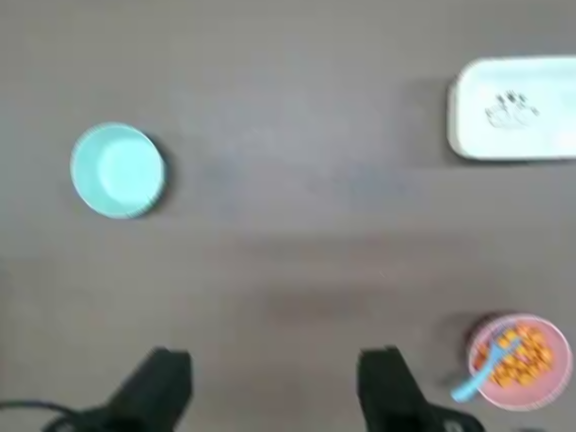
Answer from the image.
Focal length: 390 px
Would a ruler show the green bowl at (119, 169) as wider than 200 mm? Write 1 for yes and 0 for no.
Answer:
0
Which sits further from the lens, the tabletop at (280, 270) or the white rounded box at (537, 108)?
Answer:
the tabletop
